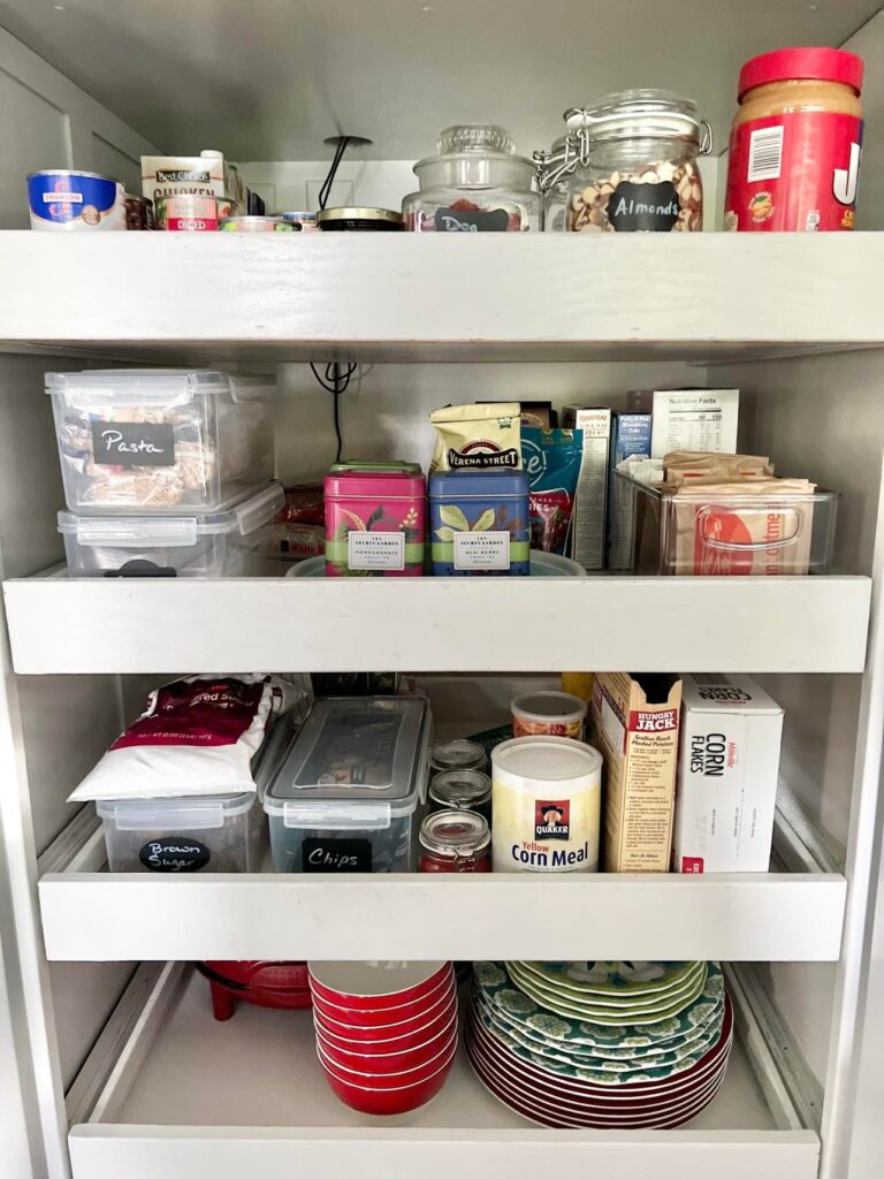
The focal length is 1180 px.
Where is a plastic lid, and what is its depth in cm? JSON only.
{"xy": [176, 524], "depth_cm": 108.4}
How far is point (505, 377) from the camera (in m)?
1.50
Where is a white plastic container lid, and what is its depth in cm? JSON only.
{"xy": [154, 387], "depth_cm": 106.9}
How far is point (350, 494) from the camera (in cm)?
108.6
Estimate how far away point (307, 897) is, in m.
1.08
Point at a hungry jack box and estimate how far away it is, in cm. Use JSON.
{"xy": [637, 767], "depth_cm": 109.0}
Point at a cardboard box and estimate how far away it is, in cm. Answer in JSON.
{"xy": [728, 776], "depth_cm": 109.2}
